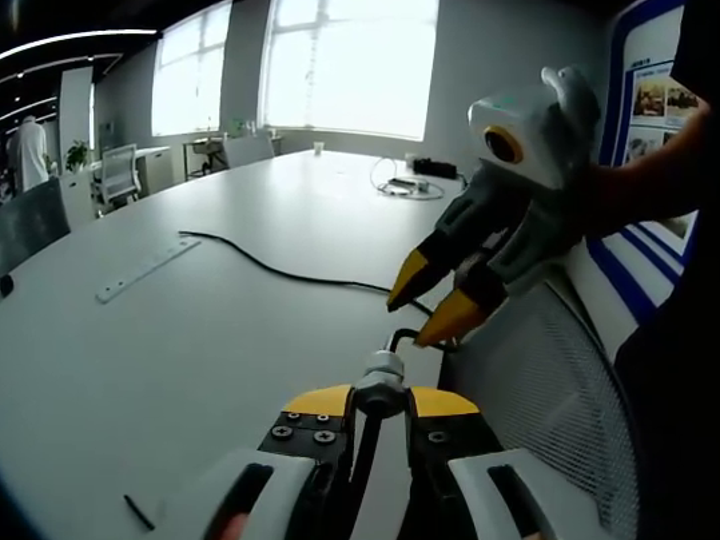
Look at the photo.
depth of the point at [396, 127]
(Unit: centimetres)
Roughly 228.3 cm.
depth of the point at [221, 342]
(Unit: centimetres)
Roughly 35.1 cm.
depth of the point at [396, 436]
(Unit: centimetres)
Roughly 26.0 cm.
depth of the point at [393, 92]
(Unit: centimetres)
Roughly 213.5 cm.
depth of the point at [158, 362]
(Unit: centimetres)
Roughly 29.7 cm.
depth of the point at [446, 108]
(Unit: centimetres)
Roughly 197.1 cm.
